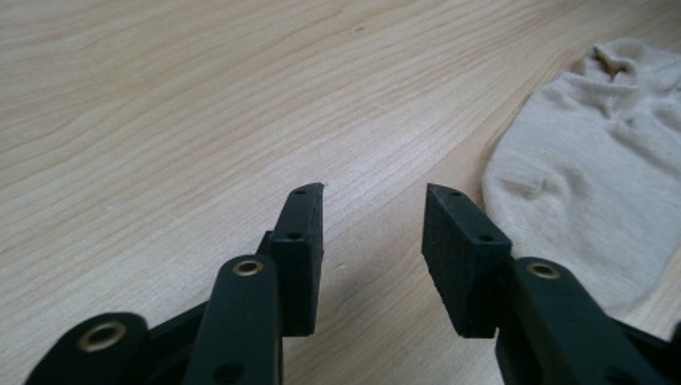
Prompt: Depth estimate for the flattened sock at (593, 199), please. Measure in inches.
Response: 5.6in

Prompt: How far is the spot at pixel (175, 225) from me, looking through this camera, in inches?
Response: 5.4in

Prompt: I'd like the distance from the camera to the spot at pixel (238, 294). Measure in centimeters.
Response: 6.1cm

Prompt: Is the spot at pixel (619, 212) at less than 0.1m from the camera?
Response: No

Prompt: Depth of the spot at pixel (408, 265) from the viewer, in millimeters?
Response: 133mm

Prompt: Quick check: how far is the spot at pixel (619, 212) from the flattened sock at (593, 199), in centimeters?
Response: 1.0cm

